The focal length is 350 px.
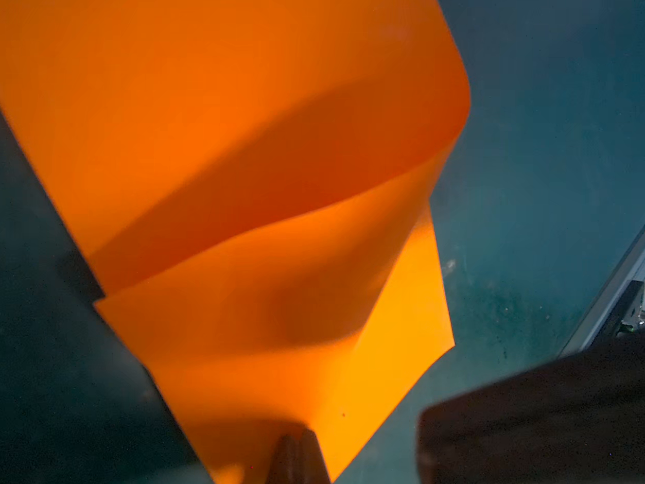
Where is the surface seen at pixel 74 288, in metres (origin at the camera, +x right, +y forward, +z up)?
(-0.044, 0.058, -0.008)

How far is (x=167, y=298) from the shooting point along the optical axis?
0.210 feet

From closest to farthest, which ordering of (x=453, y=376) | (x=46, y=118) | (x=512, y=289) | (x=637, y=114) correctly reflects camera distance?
(x=46, y=118)
(x=453, y=376)
(x=512, y=289)
(x=637, y=114)

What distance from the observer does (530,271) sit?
197mm

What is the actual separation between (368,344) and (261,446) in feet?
0.14

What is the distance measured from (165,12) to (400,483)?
16.1 centimetres

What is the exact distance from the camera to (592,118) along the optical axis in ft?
0.74

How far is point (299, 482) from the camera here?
7.4 cm

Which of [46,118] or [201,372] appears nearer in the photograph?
[46,118]

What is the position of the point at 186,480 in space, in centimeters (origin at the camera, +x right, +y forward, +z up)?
(-3.2, 7.7, -5.1)

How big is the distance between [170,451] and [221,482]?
0.02 meters

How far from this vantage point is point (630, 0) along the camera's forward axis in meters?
0.24

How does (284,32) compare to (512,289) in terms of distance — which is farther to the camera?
(512,289)

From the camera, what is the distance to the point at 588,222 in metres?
0.25

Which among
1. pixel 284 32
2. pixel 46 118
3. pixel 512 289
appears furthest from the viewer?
pixel 512 289

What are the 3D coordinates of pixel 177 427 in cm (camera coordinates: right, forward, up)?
(-3.2, 7.4, -3.8)

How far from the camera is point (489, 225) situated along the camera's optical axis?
6.21 inches

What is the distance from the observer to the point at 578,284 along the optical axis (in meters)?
0.26

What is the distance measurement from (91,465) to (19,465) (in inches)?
0.47

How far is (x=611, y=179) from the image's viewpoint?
277mm

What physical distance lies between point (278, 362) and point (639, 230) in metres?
0.44

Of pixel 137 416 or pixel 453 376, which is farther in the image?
pixel 453 376

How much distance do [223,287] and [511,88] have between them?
0.483 ft
